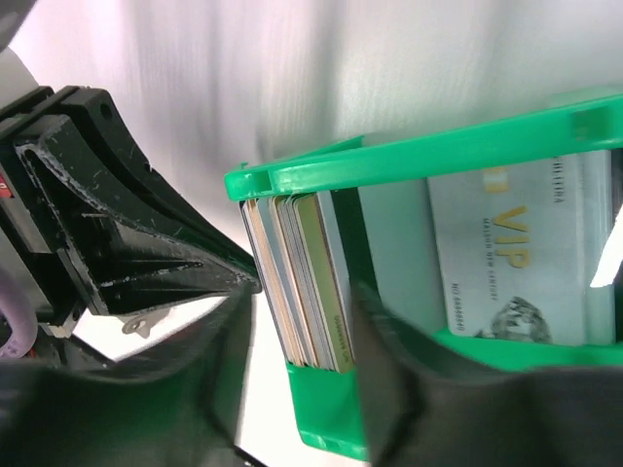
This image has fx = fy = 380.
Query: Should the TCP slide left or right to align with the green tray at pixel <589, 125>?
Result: Right
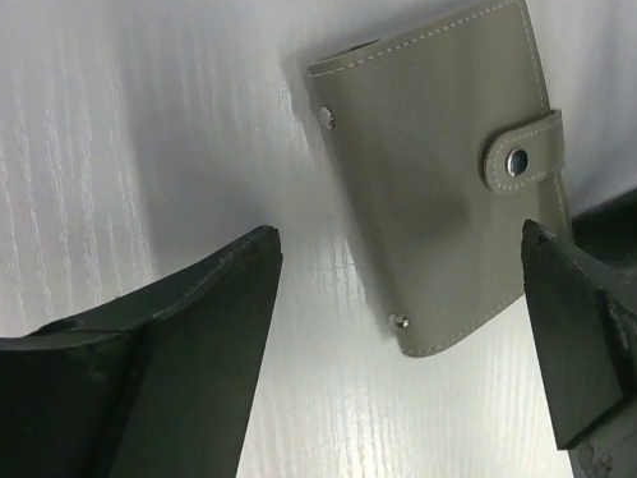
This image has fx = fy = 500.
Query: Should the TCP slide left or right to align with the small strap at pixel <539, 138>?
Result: Right
